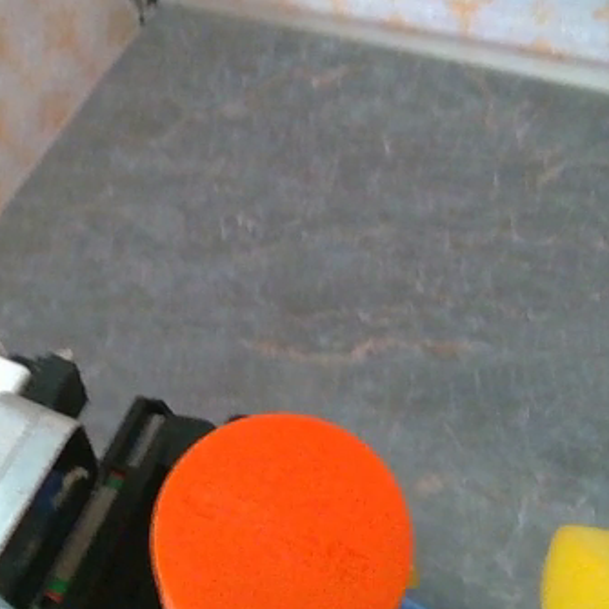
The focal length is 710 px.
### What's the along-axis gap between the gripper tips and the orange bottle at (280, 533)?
3.2 cm

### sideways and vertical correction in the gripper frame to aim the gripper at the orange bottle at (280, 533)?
right 0.8 cm; down 2.7 cm

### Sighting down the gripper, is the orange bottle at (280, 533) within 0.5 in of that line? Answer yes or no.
no

